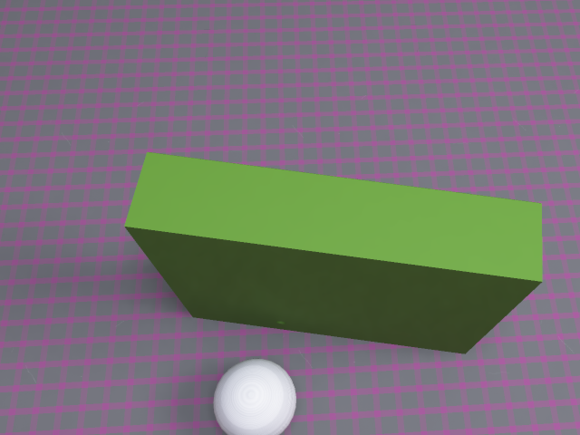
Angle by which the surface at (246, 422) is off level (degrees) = 37
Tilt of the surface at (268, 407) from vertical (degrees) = 60
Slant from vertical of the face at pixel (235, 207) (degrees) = 90
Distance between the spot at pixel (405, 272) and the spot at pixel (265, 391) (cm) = 14
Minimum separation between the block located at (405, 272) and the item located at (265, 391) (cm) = 3
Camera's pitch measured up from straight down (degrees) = 24
